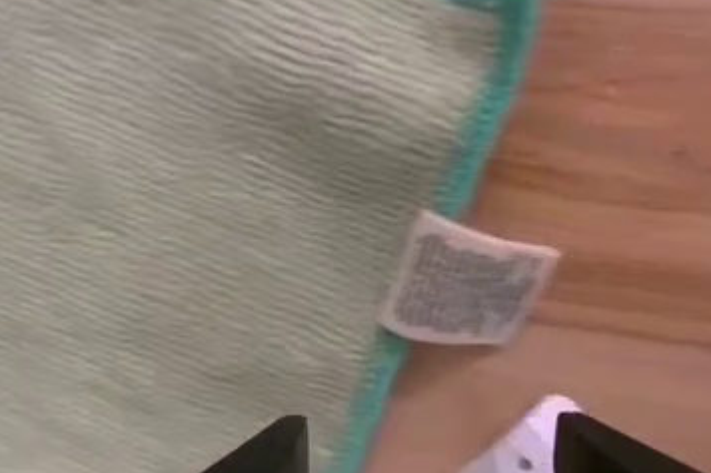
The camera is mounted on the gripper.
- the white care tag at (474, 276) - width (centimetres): 2.9
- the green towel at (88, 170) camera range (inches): 5.7
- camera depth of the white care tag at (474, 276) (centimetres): 13.7
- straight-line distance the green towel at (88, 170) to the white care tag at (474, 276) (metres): 0.089
